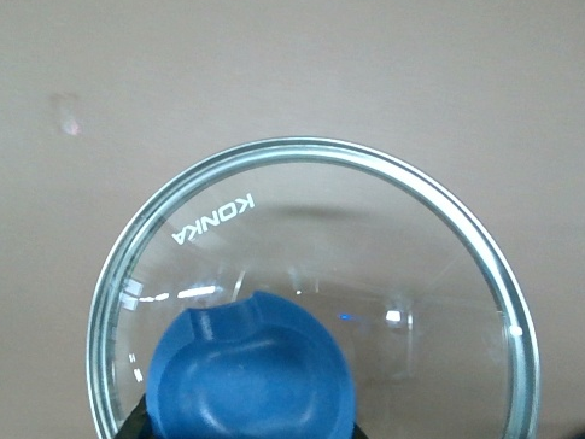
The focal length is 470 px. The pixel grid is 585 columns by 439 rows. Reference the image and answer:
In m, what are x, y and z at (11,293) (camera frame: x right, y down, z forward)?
(-0.203, 0.054, 0.325)

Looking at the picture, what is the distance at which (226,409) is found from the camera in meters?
0.124

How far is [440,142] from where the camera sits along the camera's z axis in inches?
12.43

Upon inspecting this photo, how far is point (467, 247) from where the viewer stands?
0.577ft

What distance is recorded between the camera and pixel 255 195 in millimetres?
321

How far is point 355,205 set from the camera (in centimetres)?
32.0

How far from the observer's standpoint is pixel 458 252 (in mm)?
318

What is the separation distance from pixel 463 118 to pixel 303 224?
127 mm

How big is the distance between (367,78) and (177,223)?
0.514 ft

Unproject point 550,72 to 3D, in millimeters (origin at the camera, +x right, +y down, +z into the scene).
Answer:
(167, -95, 313)

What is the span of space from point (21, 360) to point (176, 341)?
267mm

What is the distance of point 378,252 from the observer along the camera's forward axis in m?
0.322

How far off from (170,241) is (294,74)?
0.470 ft

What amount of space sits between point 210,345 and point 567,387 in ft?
0.950

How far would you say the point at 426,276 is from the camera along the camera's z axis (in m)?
0.320

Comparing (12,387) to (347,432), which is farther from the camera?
(12,387)

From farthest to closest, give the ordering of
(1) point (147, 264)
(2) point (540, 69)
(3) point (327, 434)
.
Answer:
(2) point (540, 69), (1) point (147, 264), (3) point (327, 434)

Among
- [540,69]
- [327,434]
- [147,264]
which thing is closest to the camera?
[327,434]

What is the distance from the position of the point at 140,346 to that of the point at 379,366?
0.564ft

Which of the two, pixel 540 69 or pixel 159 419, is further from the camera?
pixel 540 69

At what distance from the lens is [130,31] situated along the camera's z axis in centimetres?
32.2

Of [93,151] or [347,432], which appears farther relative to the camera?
[93,151]

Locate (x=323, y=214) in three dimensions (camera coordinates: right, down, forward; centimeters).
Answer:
(2.1, -0.3, 32.2)
